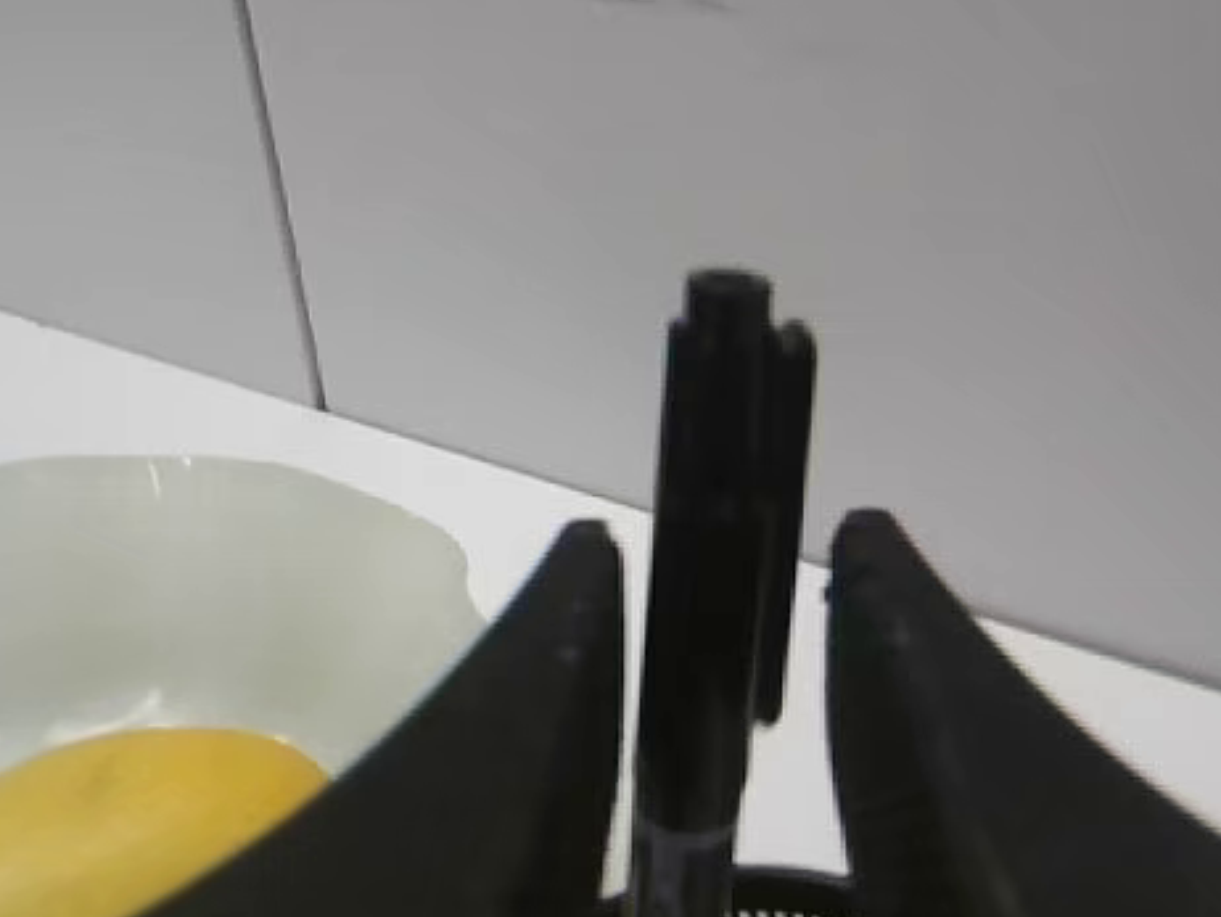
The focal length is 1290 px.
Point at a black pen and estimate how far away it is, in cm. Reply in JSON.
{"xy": [736, 373], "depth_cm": 11.1}
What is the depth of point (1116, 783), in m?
0.077
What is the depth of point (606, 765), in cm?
10.6
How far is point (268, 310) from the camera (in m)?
0.424
